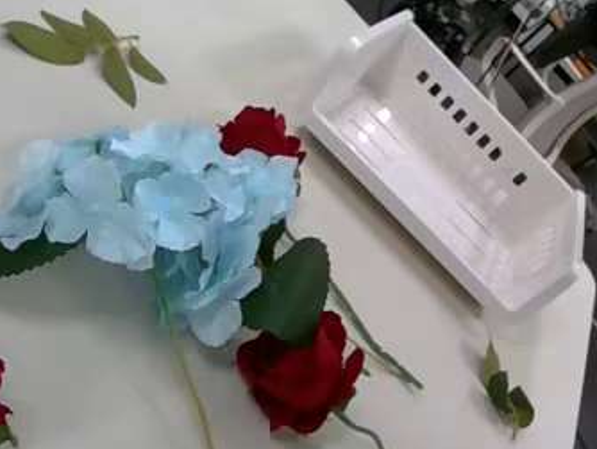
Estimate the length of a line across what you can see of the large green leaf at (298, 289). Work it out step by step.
Real size ≈ 4.7 cm
Edges: (264, 276), (324, 300)
Size in the image = √((324 - 264)² + (300 - 276)²) = 65 px
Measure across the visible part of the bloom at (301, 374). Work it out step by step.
Real size ≈ 7.3 cm
Edges: (255, 400), (343, 352)
Size in the image = √((343 - 255)² + (400 - 352)²) = 100 px
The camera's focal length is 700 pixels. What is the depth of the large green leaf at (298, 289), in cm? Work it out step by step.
Distance = focal length · real size / size in the image = 700 · 4.7 / 65 = 50.6 cm
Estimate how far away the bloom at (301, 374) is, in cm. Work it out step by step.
Distance = focal length · real size / size in the image = 700 · 7.3 / 100 = 51.1 cm
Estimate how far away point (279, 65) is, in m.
0.882
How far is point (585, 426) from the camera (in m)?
2.425
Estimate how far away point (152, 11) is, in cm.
75.8
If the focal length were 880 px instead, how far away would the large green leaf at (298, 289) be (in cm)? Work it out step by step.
Distance = focal length · real size / size in the image = 880 · 4.7 / 65 = 63.6 cm
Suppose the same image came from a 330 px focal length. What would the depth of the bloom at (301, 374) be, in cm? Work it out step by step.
Distance = focal length · real size / size in the image = 330 · 7.3 / 100 = 24.1 cm
